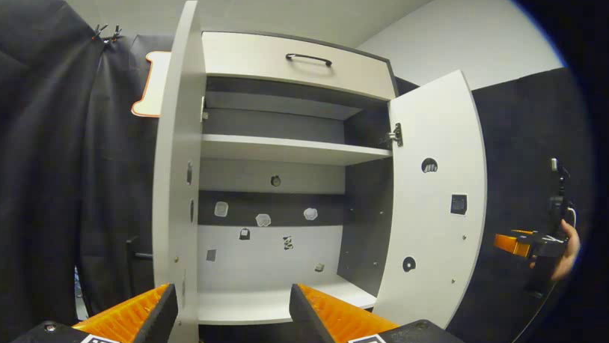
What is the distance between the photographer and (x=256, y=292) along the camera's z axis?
0.587 metres

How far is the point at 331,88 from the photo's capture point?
542 millimetres

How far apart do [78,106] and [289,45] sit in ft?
2.206

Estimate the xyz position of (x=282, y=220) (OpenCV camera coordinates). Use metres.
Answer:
(-0.063, 0.168, 0.711)

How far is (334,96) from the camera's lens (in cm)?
59.3

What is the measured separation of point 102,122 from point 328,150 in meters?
0.720

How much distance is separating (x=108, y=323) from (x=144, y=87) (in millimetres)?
837

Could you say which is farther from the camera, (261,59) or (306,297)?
(261,59)

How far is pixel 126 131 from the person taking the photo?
607 millimetres

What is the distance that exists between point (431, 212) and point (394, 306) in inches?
10.04

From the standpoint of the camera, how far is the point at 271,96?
595mm

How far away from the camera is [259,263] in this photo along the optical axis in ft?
2.192

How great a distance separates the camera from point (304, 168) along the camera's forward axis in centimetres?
76.2

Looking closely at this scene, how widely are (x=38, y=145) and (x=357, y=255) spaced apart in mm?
959

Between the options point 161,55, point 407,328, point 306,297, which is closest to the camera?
point 407,328

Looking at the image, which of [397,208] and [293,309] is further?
[397,208]

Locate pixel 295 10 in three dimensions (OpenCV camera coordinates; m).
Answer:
(0.064, -1.681, 1.766)

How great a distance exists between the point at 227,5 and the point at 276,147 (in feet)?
6.459

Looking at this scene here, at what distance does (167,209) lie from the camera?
164 mm

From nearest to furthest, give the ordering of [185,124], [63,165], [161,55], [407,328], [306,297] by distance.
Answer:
[407,328] < [306,297] < [185,124] < [63,165] < [161,55]

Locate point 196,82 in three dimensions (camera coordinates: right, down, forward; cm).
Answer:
(-14.1, -14.5, 28.7)

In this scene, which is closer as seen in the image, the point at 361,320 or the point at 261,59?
the point at 361,320

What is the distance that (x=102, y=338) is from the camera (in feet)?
0.144
